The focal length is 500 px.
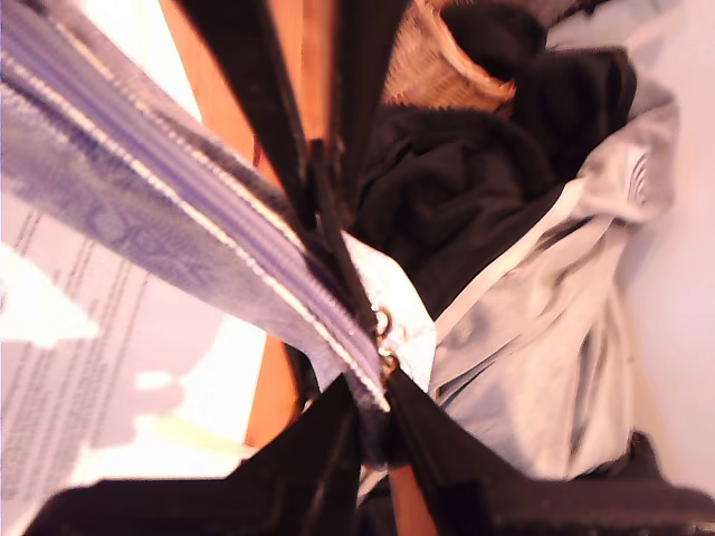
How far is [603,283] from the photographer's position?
47.5cm

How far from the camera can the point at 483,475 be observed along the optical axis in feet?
0.257

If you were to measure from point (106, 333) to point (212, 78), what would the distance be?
0.228m

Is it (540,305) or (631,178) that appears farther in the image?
(631,178)

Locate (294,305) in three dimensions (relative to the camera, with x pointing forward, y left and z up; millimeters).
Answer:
(98, 14, -7)

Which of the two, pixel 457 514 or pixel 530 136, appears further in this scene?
pixel 530 136

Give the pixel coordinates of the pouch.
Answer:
[144, 222]

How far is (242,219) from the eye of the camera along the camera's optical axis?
96mm

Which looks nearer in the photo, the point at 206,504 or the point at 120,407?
the point at 206,504

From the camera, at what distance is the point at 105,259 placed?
1.089ft

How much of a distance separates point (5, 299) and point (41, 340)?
0.099 ft

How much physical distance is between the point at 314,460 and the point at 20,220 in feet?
0.994

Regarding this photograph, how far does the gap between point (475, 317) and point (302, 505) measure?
1.216 feet

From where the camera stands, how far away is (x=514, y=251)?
0.424 metres

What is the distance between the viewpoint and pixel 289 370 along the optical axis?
407 mm

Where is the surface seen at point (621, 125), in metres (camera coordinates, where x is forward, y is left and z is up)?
(0.513, -0.259, 0.147)

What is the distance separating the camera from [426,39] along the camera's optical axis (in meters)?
0.461

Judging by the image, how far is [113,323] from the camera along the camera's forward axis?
0.326 metres
